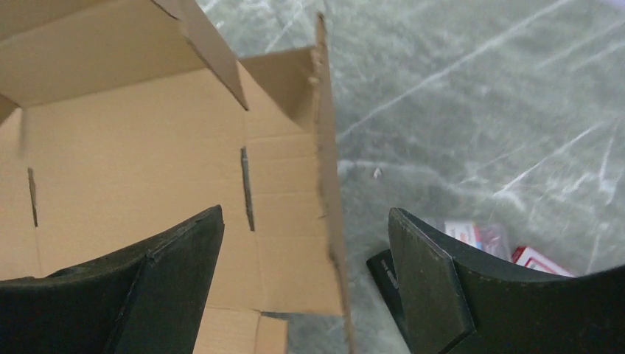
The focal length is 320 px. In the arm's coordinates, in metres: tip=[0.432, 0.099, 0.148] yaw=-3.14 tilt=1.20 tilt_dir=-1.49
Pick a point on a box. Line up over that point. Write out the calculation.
Box: at (150, 123)
Where the gripper would land: (343, 246)
Gap right in the image ≈ -0.149 m
Gap up in the image ≈ 0.094 m
Image right, in the arm's axes = (cos(yaw), sin(yaw)) = (cos(-3.14), sin(-3.14)) = (-1.000, -0.002)
Image up, in the arm's axes = (-sin(yaw), cos(yaw)) = (0.002, -1.000)
Move = gap right × image right + gap up × image up = -0.149 × (-1.000, -0.002) + 0.094 × (0.002, -1.000) = (0.149, -0.094) m
Target = tip + move = (0.432, 0.099) + (0.149, -0.094) = (0.581, 0.005) m
Distance to move = √(0.149² + (-0.094)²) = 0.176 m
Lined up to begin with (within 0.02 m)? 0.176 ≥ 0.02, so no
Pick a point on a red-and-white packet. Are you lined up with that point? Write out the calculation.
Red-and-white packet: at (528, 258)
Where the gripper would land: (343, 246)
Gap right in the image ≈ 0.136 m
Gap up in the image ≈ -0.014 m
Image right, in the arm's axes = (cos(yaw), sin(yaw)) = (cos(-3.14), sin(-3.14)) = (-1.000, -0.002)
Image up, in the arm's axes = (-sin(yaw), cos(yaw)) = (0.002, -1.000)
Move = gap right × image right + gap up × image up = 0.136 × (-1.000, -0.002) + (-0.014) × (0.002, -1.000) = (-0.136, 0.014) m
Target = tip + move = (0.432, 0.099) + (-0.136, 0.014) = (0.296, 0.113) m
Distance to move = √((-0.136)² + 0.014²) = 0.137 m
Lined up (within 0.02 m)? 0.137 ≥ 0.02, so no
